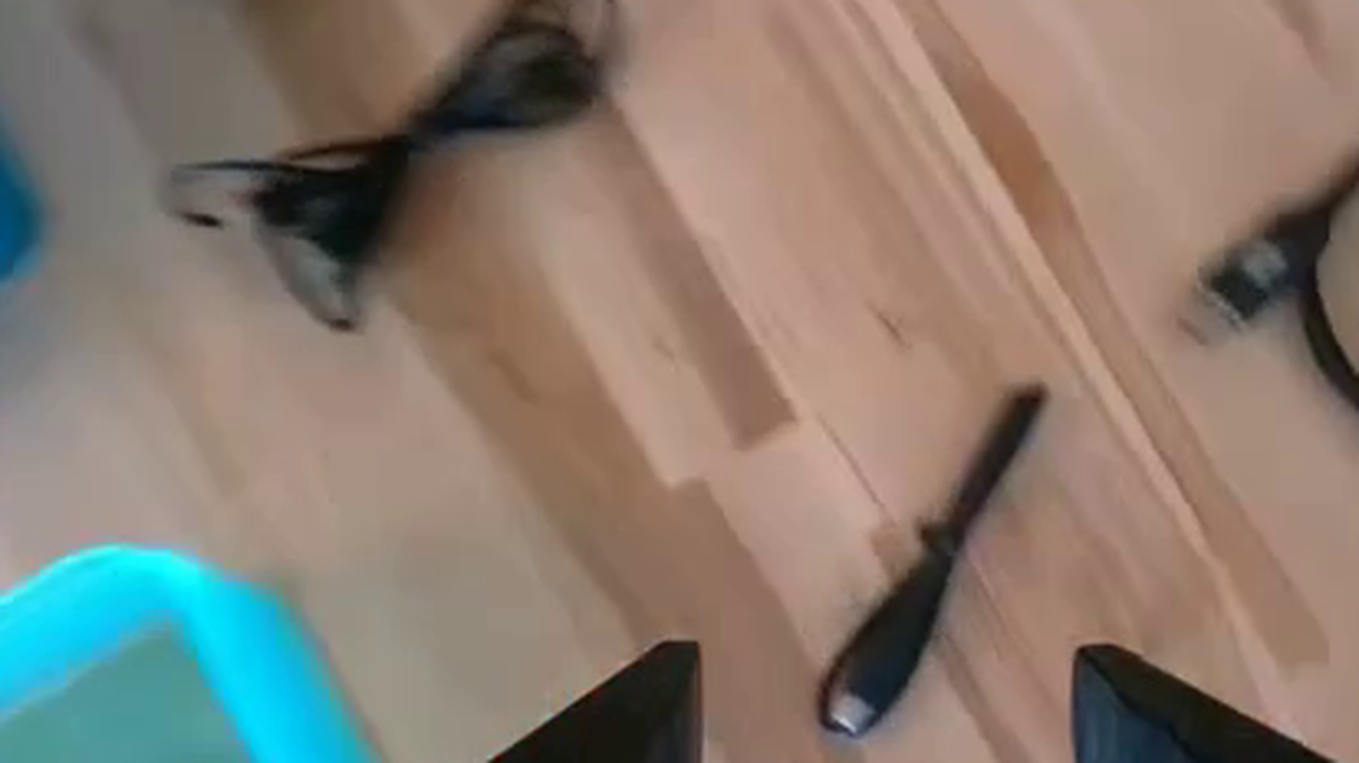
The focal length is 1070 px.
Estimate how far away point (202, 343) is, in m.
0.316
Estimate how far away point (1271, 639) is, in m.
0.316
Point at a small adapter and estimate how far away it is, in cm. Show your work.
Position in the image: (926, 567)
Edges: (831, 733), (1041, 410)
Size in pixels = sqrt((1041 - 831)^2 + (733 - 410)^2) = 385 px
Physical size ≈ 11.2 cm
Depth = focal length * physical size / size in pixels = 1070 * 11.2 / 385 = 31.1 cm
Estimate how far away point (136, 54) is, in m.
0.320
